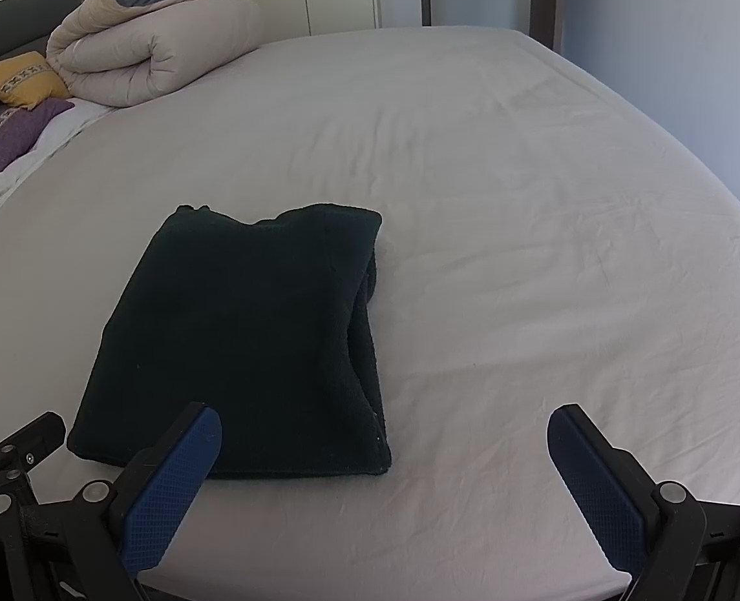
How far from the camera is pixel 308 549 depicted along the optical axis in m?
0.14

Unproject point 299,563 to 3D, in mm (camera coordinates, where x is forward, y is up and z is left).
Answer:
(141, -113, 31)

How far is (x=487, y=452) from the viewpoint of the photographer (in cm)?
16.8

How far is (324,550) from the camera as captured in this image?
14.4 cm

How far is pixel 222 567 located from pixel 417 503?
9.5 centimetres

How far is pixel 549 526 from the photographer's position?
13.9 centimetres

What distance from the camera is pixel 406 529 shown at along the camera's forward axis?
0.15 metres

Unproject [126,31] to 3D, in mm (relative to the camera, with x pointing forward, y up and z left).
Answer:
(627, 614, 572)

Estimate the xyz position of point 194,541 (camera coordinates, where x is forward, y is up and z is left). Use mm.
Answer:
(147, -112, 83)

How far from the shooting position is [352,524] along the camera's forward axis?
0.15 meters

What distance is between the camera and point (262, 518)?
6.13 inches

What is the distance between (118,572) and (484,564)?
14.2 cm

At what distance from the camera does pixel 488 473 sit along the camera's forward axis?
0.529ft

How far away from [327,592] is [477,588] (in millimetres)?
62

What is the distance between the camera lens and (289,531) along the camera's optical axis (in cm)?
15.1
